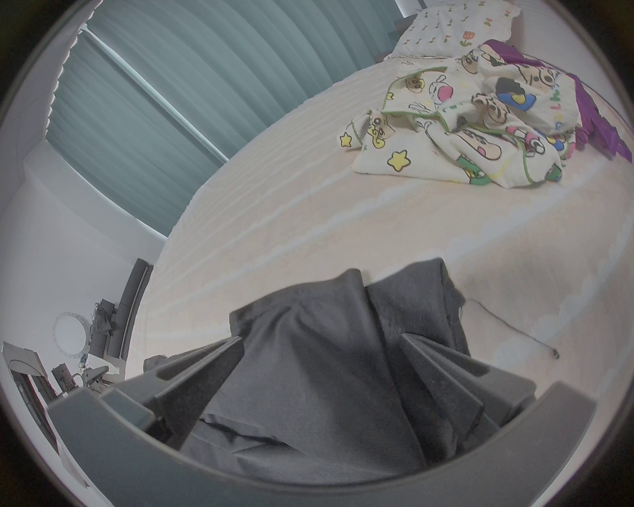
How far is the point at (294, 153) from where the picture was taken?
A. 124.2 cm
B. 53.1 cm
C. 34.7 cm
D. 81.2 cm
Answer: C. 34.7 cm
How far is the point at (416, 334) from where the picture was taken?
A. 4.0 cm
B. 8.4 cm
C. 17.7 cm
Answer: B. 8.4 cm
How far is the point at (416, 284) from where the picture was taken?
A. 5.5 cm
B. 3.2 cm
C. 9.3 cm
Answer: C. 9.3 cm
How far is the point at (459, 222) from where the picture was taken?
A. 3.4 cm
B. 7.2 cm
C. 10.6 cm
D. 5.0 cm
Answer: C. 10.6 cm
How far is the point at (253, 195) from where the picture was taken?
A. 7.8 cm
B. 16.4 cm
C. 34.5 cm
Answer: C. 34.5 cm
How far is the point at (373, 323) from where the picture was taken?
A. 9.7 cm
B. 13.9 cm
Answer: A. 9.7 cm
